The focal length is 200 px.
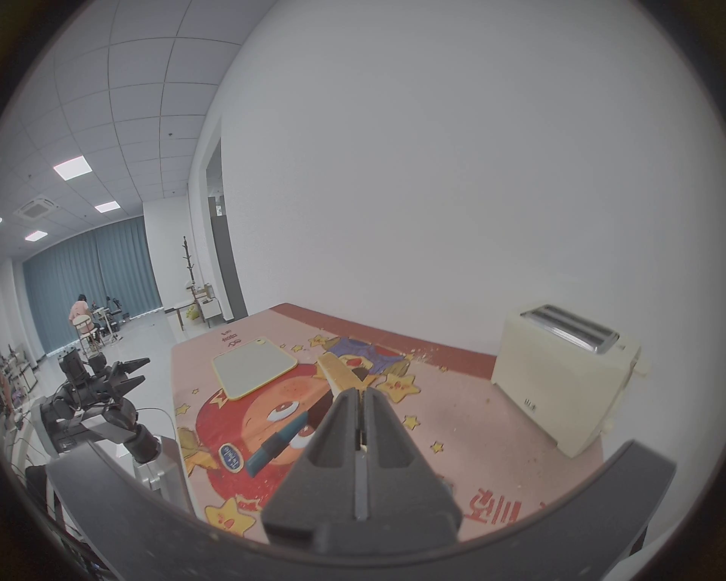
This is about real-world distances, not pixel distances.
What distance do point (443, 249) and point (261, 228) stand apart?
0.992 metres

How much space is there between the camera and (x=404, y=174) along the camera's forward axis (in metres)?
0.438

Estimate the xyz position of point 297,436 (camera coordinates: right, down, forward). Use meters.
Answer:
(-0.112, 0.249, 0.279)

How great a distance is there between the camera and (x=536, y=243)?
30.0 cm

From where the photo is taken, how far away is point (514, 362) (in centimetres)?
27.6

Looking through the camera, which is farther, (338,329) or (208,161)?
(208,161)

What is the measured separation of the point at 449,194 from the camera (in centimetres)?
38.6

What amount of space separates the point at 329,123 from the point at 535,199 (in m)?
0.630

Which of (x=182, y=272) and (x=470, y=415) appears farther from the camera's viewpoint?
(x=182, y=272)

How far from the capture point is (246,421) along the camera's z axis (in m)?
0.307

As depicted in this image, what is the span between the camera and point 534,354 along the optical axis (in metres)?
0.234

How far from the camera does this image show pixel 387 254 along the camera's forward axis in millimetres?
540

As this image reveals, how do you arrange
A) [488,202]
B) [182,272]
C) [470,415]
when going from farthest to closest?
[182,272] → [488,202] → [470,415]

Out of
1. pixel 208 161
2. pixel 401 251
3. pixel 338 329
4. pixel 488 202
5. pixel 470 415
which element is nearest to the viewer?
pixel 470 415

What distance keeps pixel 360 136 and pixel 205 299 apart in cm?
347.1

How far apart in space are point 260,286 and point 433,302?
3.725ft

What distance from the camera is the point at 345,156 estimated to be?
0.529 m

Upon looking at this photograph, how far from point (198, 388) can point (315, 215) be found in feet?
2.173

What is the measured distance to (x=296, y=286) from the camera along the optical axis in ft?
2.977

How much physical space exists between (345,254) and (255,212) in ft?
2.486

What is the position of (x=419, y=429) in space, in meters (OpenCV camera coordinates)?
(0.093, 0.226, 0.274)

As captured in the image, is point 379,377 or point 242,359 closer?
point 379,377

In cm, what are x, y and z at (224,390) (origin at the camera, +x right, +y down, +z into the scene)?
(-33.7, 24.2, 38.6)
